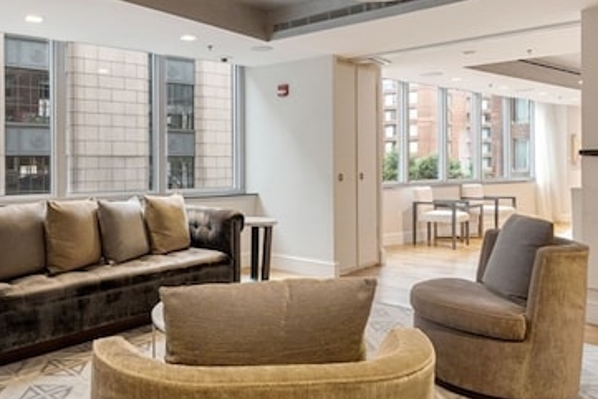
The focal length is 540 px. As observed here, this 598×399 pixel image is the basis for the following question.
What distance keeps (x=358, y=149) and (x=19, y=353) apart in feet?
13.5

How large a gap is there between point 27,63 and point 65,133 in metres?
0.74

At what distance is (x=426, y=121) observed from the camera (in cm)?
926

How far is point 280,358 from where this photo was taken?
128cm

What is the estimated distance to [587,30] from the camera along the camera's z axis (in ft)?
14.5

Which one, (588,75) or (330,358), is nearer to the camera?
(330,358)

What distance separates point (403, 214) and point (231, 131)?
3219mm

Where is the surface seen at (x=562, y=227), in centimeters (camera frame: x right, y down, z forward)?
(454, 46, 1045)

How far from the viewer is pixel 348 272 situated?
6063 mm

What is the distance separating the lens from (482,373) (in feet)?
9.61

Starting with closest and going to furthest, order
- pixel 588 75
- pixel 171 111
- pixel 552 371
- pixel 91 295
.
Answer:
pixel 552 371
pixel 91 295
pixel 588 75
pixel 171 111

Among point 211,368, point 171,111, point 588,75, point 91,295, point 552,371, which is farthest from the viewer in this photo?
point 171,111

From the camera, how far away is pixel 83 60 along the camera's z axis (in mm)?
5000

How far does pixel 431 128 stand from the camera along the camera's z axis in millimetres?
9353

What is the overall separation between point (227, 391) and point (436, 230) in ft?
26.0

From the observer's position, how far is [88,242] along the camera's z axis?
3654 mm

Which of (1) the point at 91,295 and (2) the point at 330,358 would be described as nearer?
(2) the point at 330,358

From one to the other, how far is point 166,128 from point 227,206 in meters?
1.14

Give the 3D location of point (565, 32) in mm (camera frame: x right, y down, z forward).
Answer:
(2369, -1533, 5264)

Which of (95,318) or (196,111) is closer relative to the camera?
(95,318)

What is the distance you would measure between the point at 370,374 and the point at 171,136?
510 cm

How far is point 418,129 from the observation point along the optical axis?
29.9 feet

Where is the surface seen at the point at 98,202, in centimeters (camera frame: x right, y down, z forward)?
(-153, 3, 391)
